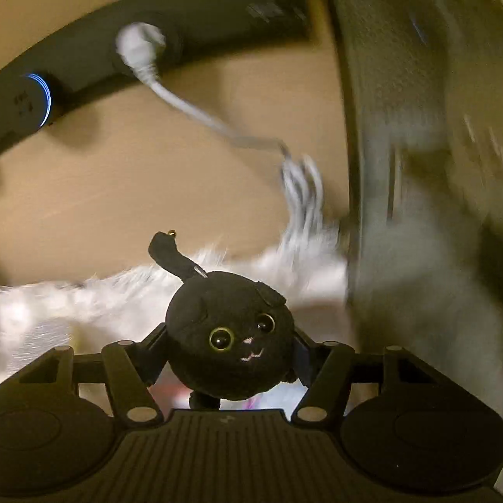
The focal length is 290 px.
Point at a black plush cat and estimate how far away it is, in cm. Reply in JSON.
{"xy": [231, 327], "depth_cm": 10.9}
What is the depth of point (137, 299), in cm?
32.1
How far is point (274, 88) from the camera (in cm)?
22.0
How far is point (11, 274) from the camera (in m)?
0.320
